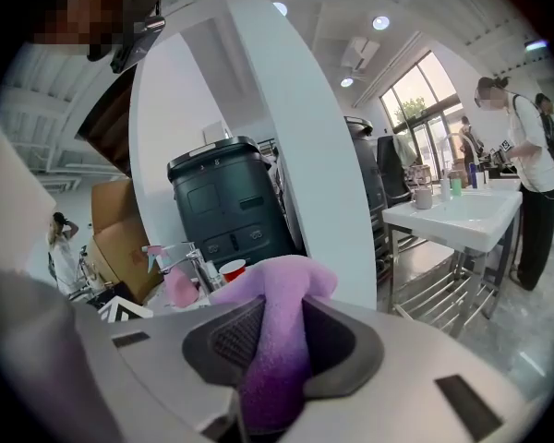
- Give me the direct distance from the dark bin @ (228, 204) to the cloth @ (279, 310). (Unit: cm) Leave out the unit.
= 61.5
- Pixel (270, 214) nearer to the lens than the cloth @ (279, 310)? Answer yes or no.
= no
- How much depth separates pixel (192, 284) from pixel (186, 185)? (Unit: cm) Leave out the unit.
= 24.7
- Which is closer: pixel (320, 275), the dark bin @ (228, 204)?
= pixel (320, 275)
- How far into the scene is pixel (237, 211), counting from the camera? (Unit: cm) Leave out the unit.
= 65.5
- From where the camera is, is pixel (380, 286) the more distant one compared to pixel (193, 159)? Answer yes or no.
= yes
- In three-dimensional space, how far apart are pixel (193, 159) and pixel (186, 185)? (Unit: cm) Leave out the unit.
= 13.7
